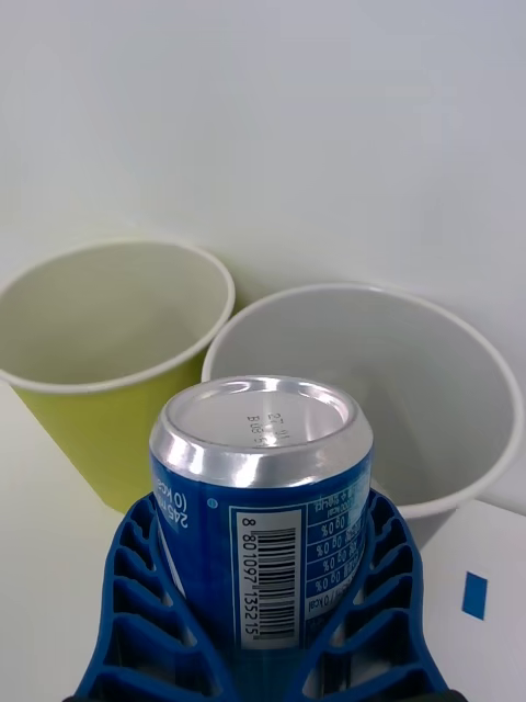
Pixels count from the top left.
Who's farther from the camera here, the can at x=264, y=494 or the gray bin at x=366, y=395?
the gray bin
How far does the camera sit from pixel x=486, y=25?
229 mm
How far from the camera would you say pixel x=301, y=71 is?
279 mm
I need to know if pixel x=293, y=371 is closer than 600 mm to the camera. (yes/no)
yes
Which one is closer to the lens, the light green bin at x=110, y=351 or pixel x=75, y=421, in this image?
pixel x=75, y=421
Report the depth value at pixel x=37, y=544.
426 mm
